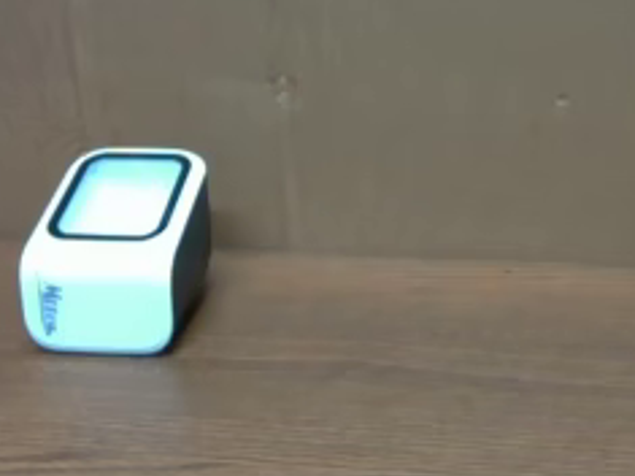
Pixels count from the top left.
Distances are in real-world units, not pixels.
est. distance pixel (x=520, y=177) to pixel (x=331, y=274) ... 150 mm
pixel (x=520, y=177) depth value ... 607 mm
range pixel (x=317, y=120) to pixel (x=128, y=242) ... 174 mm
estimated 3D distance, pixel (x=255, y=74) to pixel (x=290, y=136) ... 49 mm
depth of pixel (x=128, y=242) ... 522 mm
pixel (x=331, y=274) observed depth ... 624 mm
